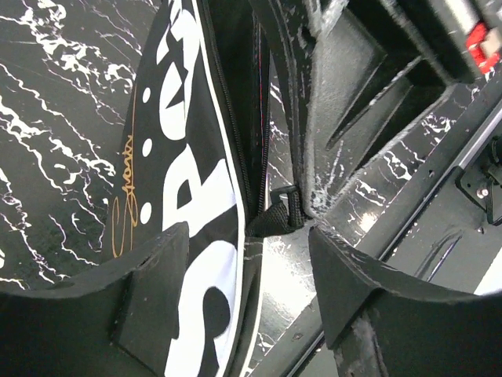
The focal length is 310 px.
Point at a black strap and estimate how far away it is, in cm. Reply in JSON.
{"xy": [279, 220], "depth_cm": 14.3}
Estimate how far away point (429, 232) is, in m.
0.42
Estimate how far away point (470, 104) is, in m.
0.49
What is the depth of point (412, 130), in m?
0.46
